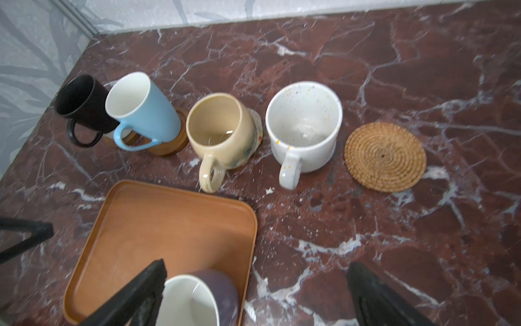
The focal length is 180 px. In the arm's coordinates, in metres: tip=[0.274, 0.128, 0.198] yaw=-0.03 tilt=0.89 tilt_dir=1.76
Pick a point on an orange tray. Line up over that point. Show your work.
Orange tray: pixel (169, 225)
Where the gripper would land: (285, 254)
Offset right in the picture ~ -0.197 m
Offset up in the picture ~ 0.042 m
Picture right, in the arm's axes = (cos(yaw), sin(yaw)) = (cos(-0.03), sin(-0.03)) = (1.000, -0.030)
Picture up, in the arm's axes = (-sin(yaw), cos(yaw)) = (0.030, 1.000)
Move = offset right * picture right + offset up * picture up = -0.197 * (1.000, -0.030) + 0.042 * (0.030, 1.000) = (-0.196, 0.048) m
Target = tip + move = (0.274, 0.128) + (-0.196, 0.048) = (0.078, 0.176) m
Length of the move = sqrt((-0.196)**2 + 0.048**2) = 0.202 m
Lined up before moving (within 0.02 m)? 0.202 >= 0.02, so no
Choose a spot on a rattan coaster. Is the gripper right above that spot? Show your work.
Rattan coaster: pixel (384, 156)
Where the gripper would land: (285, 254)
Offset right in the picture ~ 0.157 m
Offset up in the picture ~ 0.126 m
Picture right, in the arm's axes = (cos(yaw), sin(yaw)) = (cos(-0.03), sin(-0.03)) = (1.000, -0.030)
Picture up, in the arm's axes = (-sin(yaw), cos(yaw)) = (0.030, 1.000)
Move = offset right * picture right + offset up * picture up = 0.157 * (1.000, -0.030) + 0.126 * (0.030, 1.000) = (0.161, 0.121) m
Target = tip + move = (0.274, 0.128) + (0.161, 0.121) = (0.435, 0.249) m
Length of the move = sqrt(0.161**2 + 0.121**2) = 0.201 m
Lined up (within 0.02 m)? 0.201 >= 0.02, so no
